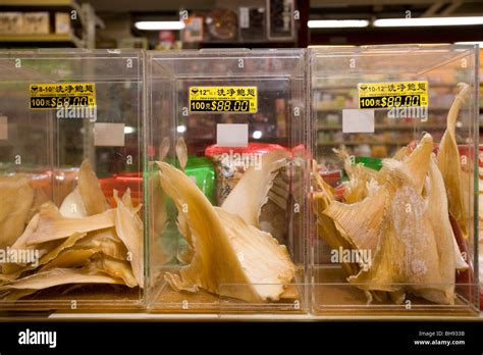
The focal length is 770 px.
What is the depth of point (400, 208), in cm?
114.3
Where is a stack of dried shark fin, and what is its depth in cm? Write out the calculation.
Pixel: (400, 220)
Opposite edges: (376, 300), (462, 84)
Span in pixels = √((462 - 376)² + (300 - 84)²) = 232 px
Physical span ≈ 34.6 cm
Distance = focal length · physical span / span in pixels = 770 · 34.6 / 232 = 114.8 cm
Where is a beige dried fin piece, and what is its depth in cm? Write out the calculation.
Pixel: (453, 162)
Opposite edges: (460, 85), (466, 238)
Span in pixels = √((466 - 460)² + (238 - 85)²) = 153 px
Physical span ≈ 23.3 cm
Distance = focal length · physical span / span in pixels = 770 · 23.3 / 153 = 117.3 cm
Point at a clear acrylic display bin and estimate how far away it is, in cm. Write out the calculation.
Pixel: (395, 180)
Opposite edges: (395, 47), (395, 314)
Span in pixels = 314 - 47 = 267 px
Physical span ≈ 40.6 cm
Distance = focal length · physical span / span in pixels = 770 · 40.6 / 267 = 117.1 cm
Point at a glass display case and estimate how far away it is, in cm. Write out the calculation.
Pixel: (226, 180)
Opposite edges: (226, 51), (226, 312)
Span in pixels = 312 - 51 = 261 px
Physical span ≈ 42.1 cm
Distance = focal length · physical span / span in pixels = 770 · 42.1 / 261 = 124.2 cm
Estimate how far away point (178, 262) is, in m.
1.27
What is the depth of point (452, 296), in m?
1.14
